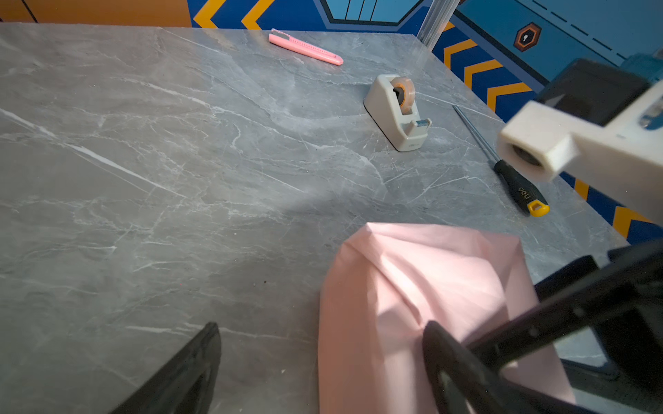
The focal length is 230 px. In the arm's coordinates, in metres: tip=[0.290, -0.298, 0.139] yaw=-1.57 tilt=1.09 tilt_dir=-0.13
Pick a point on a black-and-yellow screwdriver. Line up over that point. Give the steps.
Black-and-yellow screwdriver: pixel (526, 194)
Where the gripper would land: (282, 357)
Gap right in the image ≈ 0.340 m
Gap up in the image ≈ 0.194 m
Image right, in the arm's axes = (cos(yaw), sin(yaw)) = (cos(-1.57), sin(-1.57)) = (0.001, -1.000)
Image up, in the arm's axes = (-sin(yaw), cos(yaw)) = (1.000, 0.001)
Move = gap right * image right + gap up * image up = 0.340 * (0.001, -1.000) + 0.194 * (1.000, 0.001) = (0.194, -0.340) m
New position = tip + move = (0.290, -0.298) + (0.194, -0.340) = (0.484, -0.638) m
Length of the move = sqrt(0.194^2 + (-0.340)^2) = 0.391 m
Lined up already (within 0.02 m)? 0.391 >= 0.02, so no
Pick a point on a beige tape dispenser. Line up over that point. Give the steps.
Beige tape dispenser: pixel (390, 104)
Where the gripper would land: (282, 357)
Gap right in the image ≈ 0.128 m
Gap up in the image ≈ 0.304 m
Image right, in the arm's axes = (cos(yaw), sin(yaw)) = (cos(-1.57), sin(-1.57)) = (0.001, -1.000)
Image up, in the arm's axes = (-sin(yaw), cos(yaw)) = (1.000, 0.001)
Move = gap right * image right + gap up * image up = 0.128 * (0.001, -1.000) + 0.304 * (1.000, 0.001) = (0.304, -0.128) m
New position = tip + move = (0.290, -0.298) + (0.304, -0.128) = (0.594, -0.426) m
Length of the move = sqrt(0.304^2 + (-0.128)^2) = 0.330 m
Lined up already (within 0.02 m)? 0.330 >= 0.02, so no
